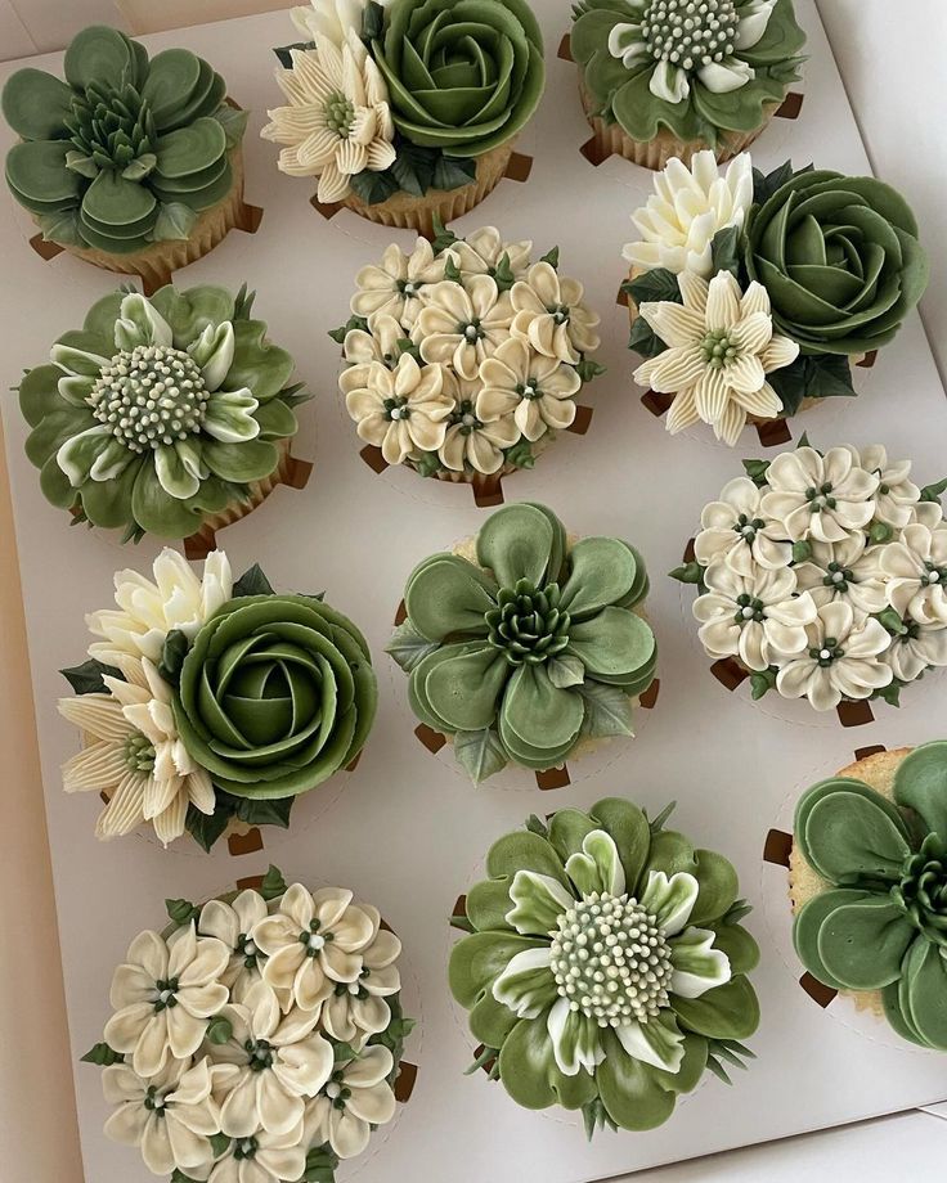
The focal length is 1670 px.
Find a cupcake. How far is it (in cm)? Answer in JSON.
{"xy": [605, 965], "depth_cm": 39.3}
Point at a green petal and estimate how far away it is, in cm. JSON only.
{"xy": [631, 1089], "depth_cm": 39.6}
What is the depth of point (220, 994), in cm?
40.3
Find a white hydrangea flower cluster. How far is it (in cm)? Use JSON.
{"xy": [466, 355], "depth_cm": 43.9}
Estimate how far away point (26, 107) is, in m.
0.458
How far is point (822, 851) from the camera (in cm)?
40.9
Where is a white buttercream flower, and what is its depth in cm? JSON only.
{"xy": [135, 755], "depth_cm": 41.4}
